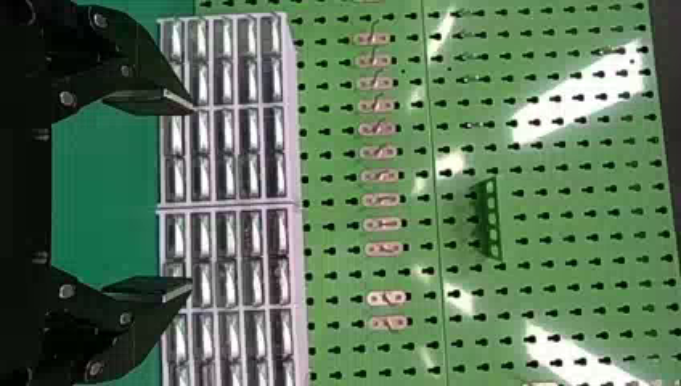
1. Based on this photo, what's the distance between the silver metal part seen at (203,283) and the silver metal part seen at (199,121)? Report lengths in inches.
Looks like 10.6 inches.
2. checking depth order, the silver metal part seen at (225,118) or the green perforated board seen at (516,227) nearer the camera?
The silver metal part is closest.
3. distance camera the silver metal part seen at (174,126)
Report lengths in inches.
Looks like 22.7 inches.
